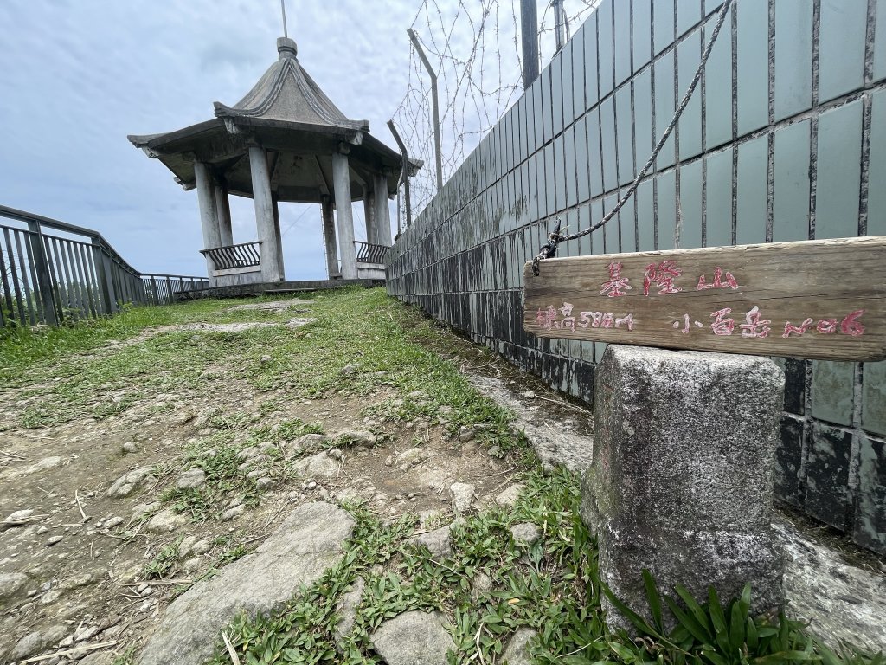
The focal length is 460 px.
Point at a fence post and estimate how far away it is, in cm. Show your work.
Position in the image: (42, 274)
Endpoints: (32, 220), (52, 325)
Size in the image = sqrt((52 - 32)^2 + (325 - 220)^2) = 107 px
Real size ≈ 92.5 cm
Distance = focal length * real size / size in the image = 460 * 92.5 / 107 = 397.7 cm
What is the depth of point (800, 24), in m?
1.265
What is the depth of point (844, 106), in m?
1.219
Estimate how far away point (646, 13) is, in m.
1.587
